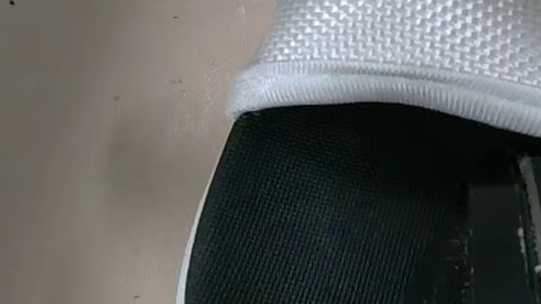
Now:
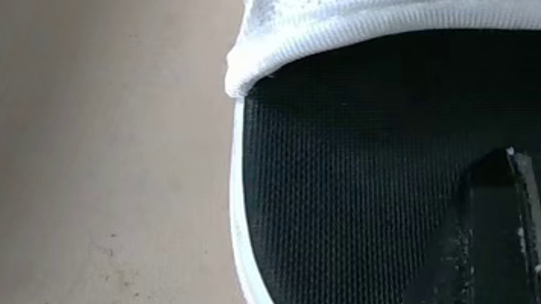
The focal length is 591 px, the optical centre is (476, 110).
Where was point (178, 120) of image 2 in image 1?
hidden
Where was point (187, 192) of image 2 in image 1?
hidden
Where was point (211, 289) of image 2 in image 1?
out of view
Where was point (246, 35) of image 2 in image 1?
moved
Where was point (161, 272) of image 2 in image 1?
out of view
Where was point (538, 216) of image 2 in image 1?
on the gripper
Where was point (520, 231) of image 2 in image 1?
on the gripper
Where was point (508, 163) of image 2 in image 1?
on the gripper
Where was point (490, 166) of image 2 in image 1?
on the gripper
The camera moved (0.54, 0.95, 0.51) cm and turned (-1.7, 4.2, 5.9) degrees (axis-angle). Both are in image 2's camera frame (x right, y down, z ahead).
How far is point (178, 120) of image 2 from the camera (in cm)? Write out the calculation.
In image 1: hidden, so can't triangulate
Estimated depth: about 12.3 cm
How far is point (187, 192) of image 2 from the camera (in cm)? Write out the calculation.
In image 1: hidden, so can't triangulate
Estimated depth: about 11.6 cm
